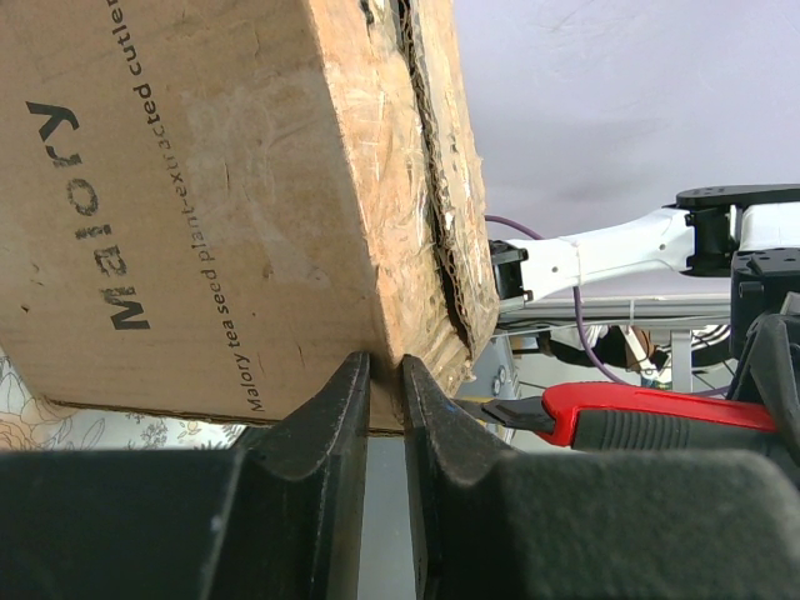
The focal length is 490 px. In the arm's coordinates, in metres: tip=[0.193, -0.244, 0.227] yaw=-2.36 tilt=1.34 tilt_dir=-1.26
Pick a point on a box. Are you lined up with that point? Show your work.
Box: at (243, 186)
Going straight down, the gripper lands at: (93, 370)
Error right in the image ≈ -0.041 m (measured parallel to the ground, though from here the point appears right of the landing spot)
Error up in the image ≈ 0.045 m
Image right, in the arm's axes = (cos(yaw), sin(yaw)) = (cos(-2.36), sin(-2.36)) = (-0.710, -0.704)
Image up, in the arm's axes = (-sin(yaw), cos(yaw)) = (0.704, -0.710)
Move = error right · image right + error up · image up = -0.041 · (-0.710, -0.704) + 0.045 · (0.704, -0.710) = (0.061, -0.003) m
Goal = tip + move = (0.193, -0.244) + (0.061, -0.003) = (0.254, -0.247) m
Distance to move = √(0.061² + (-0.003)²) = 0.061 m
Lined up (within 0.02 m)? 0.061 ≥ 0.02, so no
